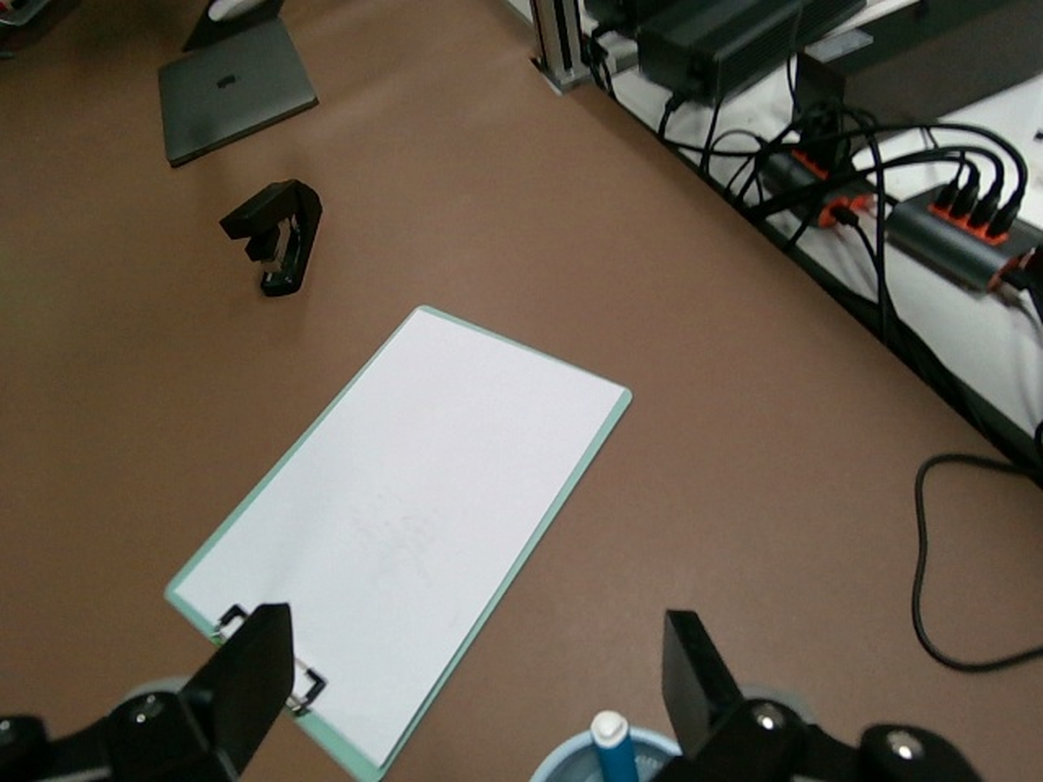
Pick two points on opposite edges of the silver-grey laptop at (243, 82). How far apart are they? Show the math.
Real size ~ 21.3 cm
Edges: (164, 118), (299, 58)
Size in pixels = sqrt((299 - 164)**2 + (118 - 58)**2) = 148 px
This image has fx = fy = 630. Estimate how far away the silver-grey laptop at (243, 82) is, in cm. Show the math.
Distance = focal length * real size / size in pixels = 630 * 21.3 / 148 = 90.7 cm
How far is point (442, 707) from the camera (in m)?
0.376
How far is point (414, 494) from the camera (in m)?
0.462
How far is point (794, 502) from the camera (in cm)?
40.4
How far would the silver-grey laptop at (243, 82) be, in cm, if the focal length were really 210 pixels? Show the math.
Distance = focal length * real size / size in pixels = 210 * 21.3 / 148 = 30.2 cm
